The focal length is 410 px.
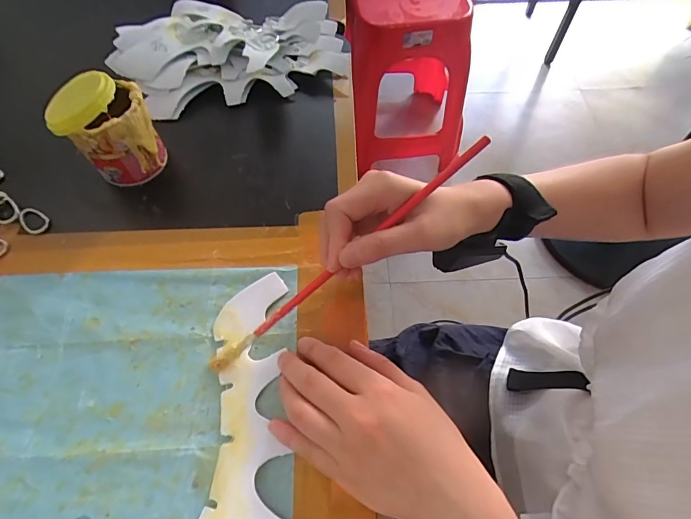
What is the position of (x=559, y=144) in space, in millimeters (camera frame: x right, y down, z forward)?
(771, -415, 1485)

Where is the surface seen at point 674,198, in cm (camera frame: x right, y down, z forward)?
(27.4, -5.1, 34.3)

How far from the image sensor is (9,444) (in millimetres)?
284

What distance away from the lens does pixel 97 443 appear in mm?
284

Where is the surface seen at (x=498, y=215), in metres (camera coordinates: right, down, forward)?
(0.118, -0.034, 0.320)

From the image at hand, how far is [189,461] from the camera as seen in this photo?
27.9cm

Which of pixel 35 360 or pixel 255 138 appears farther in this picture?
pixel 255 138

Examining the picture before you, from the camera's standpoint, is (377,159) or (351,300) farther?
(377,159)

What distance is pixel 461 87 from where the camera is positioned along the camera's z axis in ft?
4.054

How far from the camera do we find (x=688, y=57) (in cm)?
167.5

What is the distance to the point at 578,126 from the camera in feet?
5.011

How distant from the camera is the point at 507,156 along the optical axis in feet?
4.708

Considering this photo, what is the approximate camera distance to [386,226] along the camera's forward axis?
0.284 m

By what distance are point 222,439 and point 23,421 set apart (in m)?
0.145

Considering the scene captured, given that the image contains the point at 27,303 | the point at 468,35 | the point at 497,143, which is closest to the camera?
the point at 27,303

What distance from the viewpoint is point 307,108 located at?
461mm

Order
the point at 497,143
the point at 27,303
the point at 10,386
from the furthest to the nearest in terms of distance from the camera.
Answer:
the point at 497,143 > the point at 27,303 > the point at 10,386

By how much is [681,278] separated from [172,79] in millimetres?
481

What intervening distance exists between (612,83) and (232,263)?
5.961 feet

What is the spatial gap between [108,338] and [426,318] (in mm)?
920

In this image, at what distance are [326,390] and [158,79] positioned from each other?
0.379 meters

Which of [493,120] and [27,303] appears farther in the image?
[493,120]

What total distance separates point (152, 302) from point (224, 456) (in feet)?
0.452
